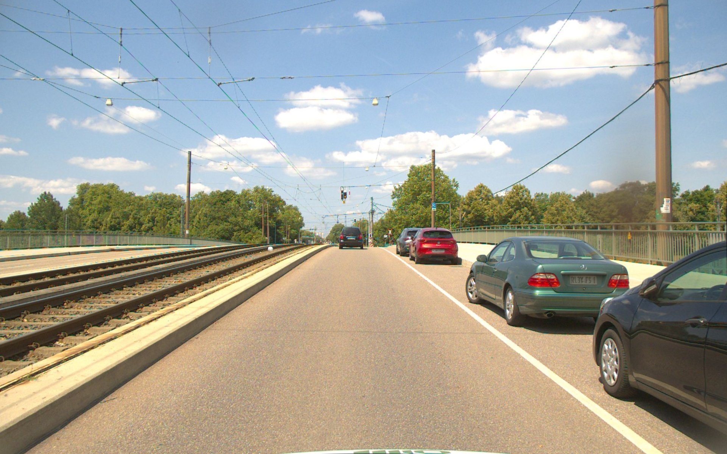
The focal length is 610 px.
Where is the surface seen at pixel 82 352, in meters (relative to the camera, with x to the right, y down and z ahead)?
(-2.89, 1.24, 6.15)

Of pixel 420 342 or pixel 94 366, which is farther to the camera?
pixel 420 342

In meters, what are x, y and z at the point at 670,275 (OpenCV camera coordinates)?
(2.50, 0.41, 5.08)

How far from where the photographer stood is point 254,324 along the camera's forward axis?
9.34m

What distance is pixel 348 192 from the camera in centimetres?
7639

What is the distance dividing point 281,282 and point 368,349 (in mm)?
9192

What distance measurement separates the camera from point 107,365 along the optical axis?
5.67 meters

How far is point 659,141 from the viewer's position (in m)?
18.8

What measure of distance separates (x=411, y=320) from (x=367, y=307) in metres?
1.62

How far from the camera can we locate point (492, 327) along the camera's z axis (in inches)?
372

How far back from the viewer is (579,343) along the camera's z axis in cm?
823

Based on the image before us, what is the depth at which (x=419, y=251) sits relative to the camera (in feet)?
81.8

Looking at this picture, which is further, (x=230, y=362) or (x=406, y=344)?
(x=406, y=344)

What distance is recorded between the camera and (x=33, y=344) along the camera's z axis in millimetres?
6701

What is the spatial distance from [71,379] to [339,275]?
13720 millimetres

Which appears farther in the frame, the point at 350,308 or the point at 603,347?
the point at 350,308

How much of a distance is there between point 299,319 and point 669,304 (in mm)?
6155

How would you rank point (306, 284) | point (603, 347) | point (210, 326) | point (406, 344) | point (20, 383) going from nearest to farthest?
point (20, 383) < point (603, 347) < point (406, 344) < point (210, 326) < point (306, 284)

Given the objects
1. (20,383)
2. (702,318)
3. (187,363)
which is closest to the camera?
(702,318)

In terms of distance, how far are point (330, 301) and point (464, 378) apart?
634 cm

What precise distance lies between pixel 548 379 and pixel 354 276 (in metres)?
12.5

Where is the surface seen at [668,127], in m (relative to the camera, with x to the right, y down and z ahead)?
(9.17, -2.80, 18.73)

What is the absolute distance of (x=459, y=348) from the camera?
7.75 m
